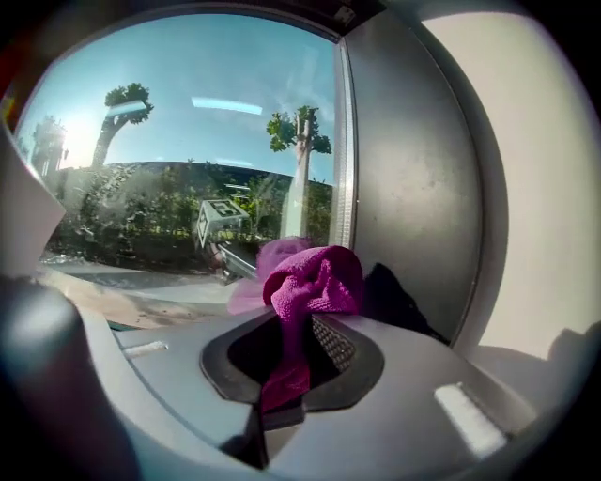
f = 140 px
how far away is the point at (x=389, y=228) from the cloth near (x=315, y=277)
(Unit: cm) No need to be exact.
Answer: 9 cm
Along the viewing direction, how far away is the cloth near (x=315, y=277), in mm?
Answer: 99 mm
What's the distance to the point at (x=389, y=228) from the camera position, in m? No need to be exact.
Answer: 0.13 m
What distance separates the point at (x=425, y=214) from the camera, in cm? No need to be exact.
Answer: 10 cm
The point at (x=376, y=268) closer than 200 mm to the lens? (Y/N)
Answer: Y
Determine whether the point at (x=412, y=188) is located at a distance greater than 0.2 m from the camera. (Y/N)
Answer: N
